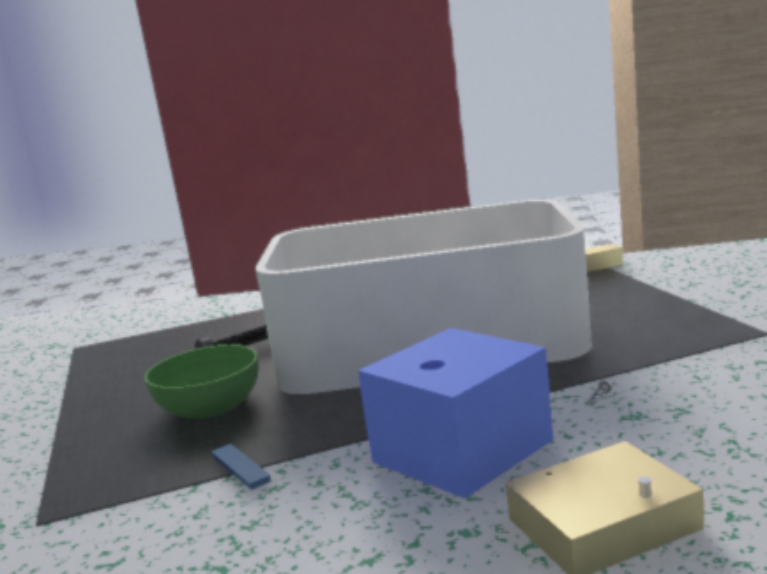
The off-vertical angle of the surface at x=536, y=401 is 0 degrees.
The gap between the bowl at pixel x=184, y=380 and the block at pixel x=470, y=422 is 16.5 cm.
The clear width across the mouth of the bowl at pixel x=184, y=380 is 9.5 cm.
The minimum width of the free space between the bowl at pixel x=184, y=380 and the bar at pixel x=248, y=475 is 6.2 cm.
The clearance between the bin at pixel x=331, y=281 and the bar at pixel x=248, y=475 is 10.7 cm.
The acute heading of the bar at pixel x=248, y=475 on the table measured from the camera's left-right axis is 57 degrees.
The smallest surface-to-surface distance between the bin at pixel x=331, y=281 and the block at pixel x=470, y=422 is 8.1 cm.
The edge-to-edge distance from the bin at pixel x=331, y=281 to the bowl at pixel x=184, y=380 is 1.3 cm.
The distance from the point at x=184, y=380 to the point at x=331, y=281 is 18.1 cm.
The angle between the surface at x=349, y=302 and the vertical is 0 degrees.
